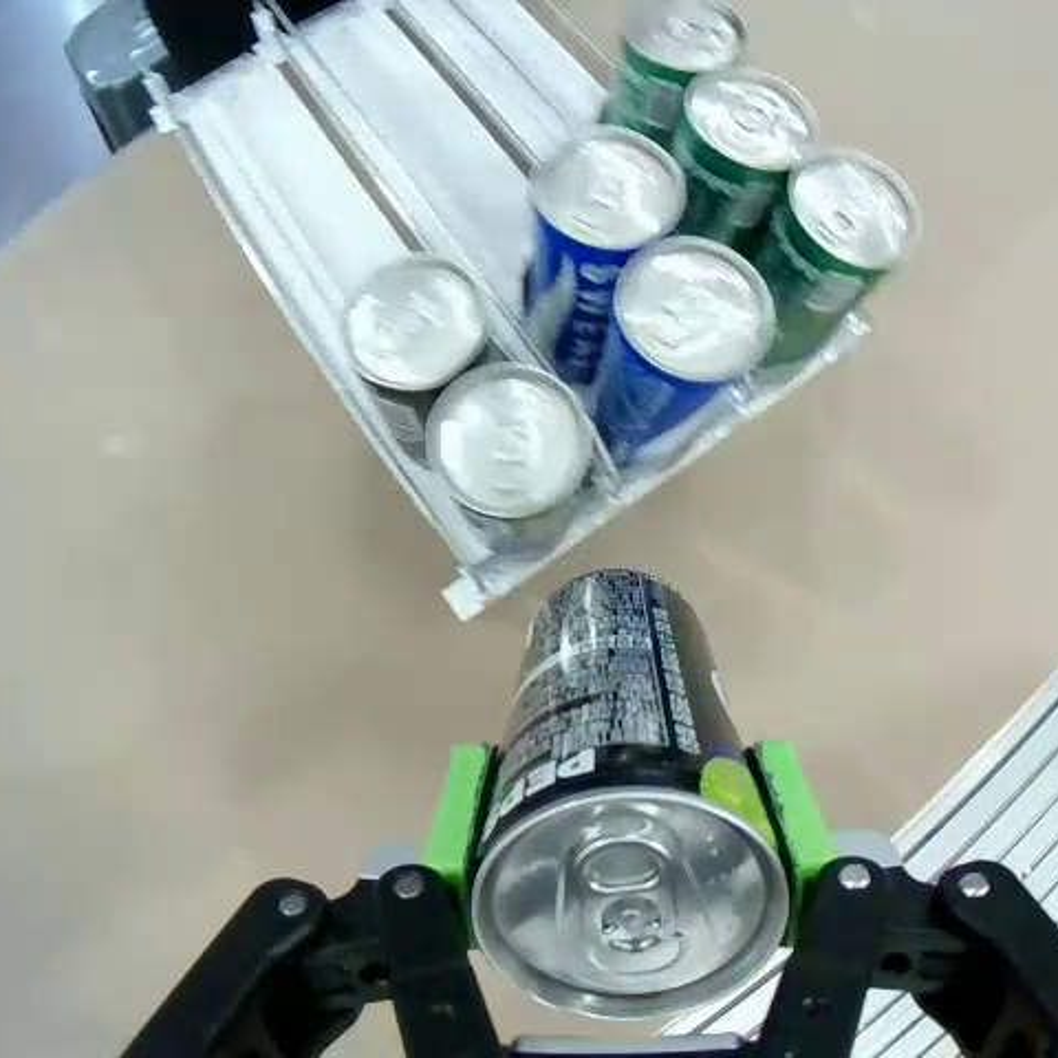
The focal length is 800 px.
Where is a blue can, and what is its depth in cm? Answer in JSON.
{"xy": [693, 309], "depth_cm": 25.5}
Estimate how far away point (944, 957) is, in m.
0.094
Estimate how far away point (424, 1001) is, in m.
0.081
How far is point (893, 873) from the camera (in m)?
0.105
